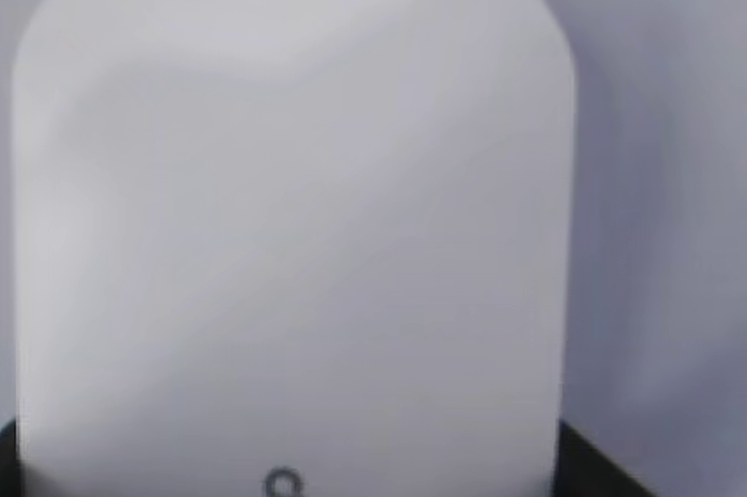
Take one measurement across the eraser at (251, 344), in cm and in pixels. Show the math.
Real span ≈ 5.9 cm
Endpoints: (16, 344), (563, 344)
Apparent span = 563 - 16 = 547 px
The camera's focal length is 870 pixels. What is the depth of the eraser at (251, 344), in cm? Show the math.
Depth = focal length × real span / apparent span = 870 × 5.9 / 547 = 9.4 cm
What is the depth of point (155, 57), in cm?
9.0
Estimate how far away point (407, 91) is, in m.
0.091
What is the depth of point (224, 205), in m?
0.091
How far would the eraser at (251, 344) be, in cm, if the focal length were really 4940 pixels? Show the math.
Depth = focal length × real span / apparent span = 4940 × 5.9 / 547 = 53.3 cm
